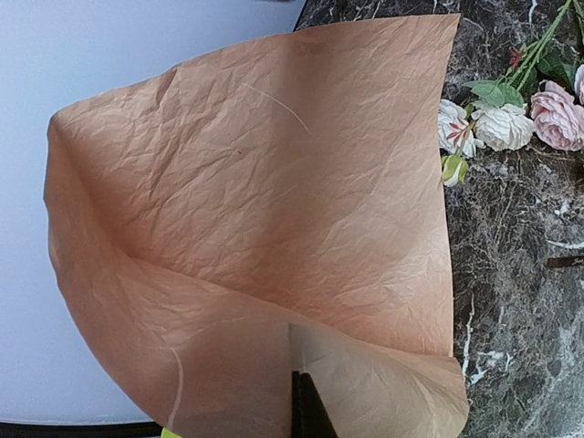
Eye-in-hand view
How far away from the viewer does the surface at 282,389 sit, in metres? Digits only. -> 0.076
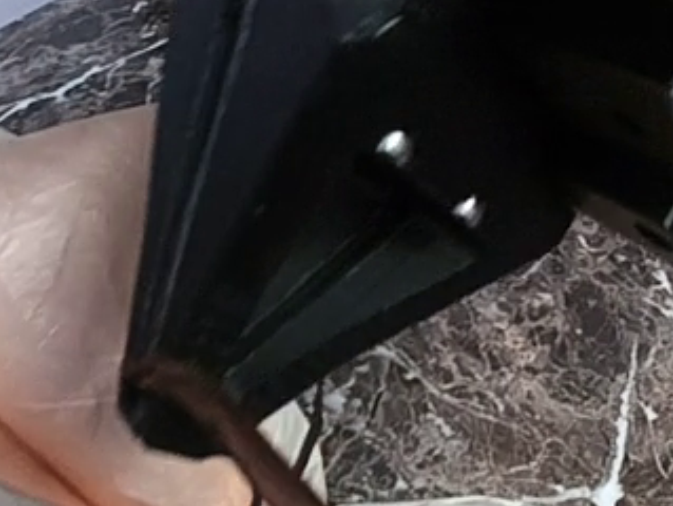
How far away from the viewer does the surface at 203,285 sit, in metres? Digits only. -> 0.099
